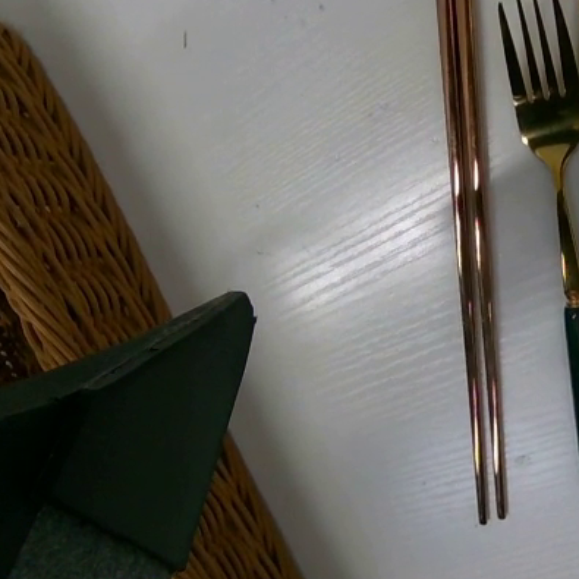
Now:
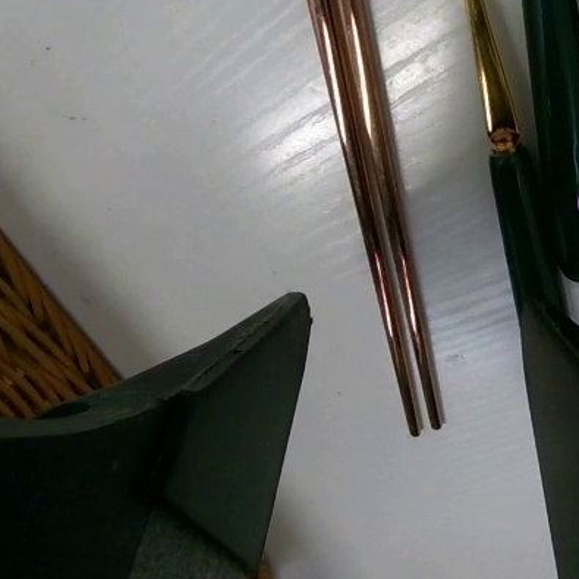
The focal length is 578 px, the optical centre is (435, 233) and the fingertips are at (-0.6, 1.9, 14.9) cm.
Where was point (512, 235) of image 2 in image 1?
[578, 363]
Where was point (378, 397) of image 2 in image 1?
[456, 488]
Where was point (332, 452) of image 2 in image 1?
[408, 535]
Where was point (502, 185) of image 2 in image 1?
[573, 328]
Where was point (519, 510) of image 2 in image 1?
out of view
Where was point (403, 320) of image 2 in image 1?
[486, 423]
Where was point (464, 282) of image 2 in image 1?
[536, 397]
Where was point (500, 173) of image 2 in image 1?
[572, 320]
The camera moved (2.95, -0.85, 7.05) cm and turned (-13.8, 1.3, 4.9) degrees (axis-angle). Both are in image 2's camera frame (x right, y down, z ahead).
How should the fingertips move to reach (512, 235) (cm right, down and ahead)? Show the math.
Match in image 1: (578, 363)
Lens distortion: small
With the camera's turn undone = (578, 363) rotated by (13.8, -1.3, -4.9) degrees = (566, 210)
Parallax in x = 566 − 512 = 54 px
Pixels from centre = 566 − 435 = 131 px
Depth = (focal length × move right − pixels from centre × move ahead) / parallax = (578 × 2.95 − 131 × 7.05) / 54 = (1705.1 − 923.55) / 54 = 781.55 / 54 = 14.5 cm
Right of the camera = (x − centre x) × depth / focal length = (512 − 435) × 14.5 / 578 = 1.9 cm
Down from the camera = (y − centre y) × depth / focal length = (235 − 233) × 14.5 / 578 = 0.1 cm
From the fingertips = (right, down, depth) − fingertips = (1.9, 0.1, 14.5) − (-0.6, 1.9, 14.9) = (2.5, -1.8, -0.4) cm
Is that point where the fingertips would close? maybe
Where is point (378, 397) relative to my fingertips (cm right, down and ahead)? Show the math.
Match in image 1: (456, 488)
Lens distortion: small
With the camera's turn undone = (456, 488) rotated by (13.8, -1.3, -4.9) degrees = (456, 333)
Parallax in x = 456 − 378 = 78 px
Pixels from centre = 456 − 435 = 21 px
Depth = (focal length × move right − pixels from centre × move ahead) / parallax = (578 × 2.95 − 21 × 7.05) / 78 = (1705.1 − 148.05) / 78 = 1557.05 / 78 = 20.0 cm
Right of the camera = (x − centre x) × depth / focal length = (378 − 435) × 20.0 / 578 = -2.0 cm
Down from the camera = (y − centre y) × depth / focal length = (397 − 233) × 20.0 / 578 = 5.7 cm
From the fingertips = (right, down, depth) − fingertips = (-2.0, 5.7, 20.0) − (-0.6, 1.9, 14.9) = (-1.4, 3.8, 5.1) cm
Is that point where the fingertips would close? no
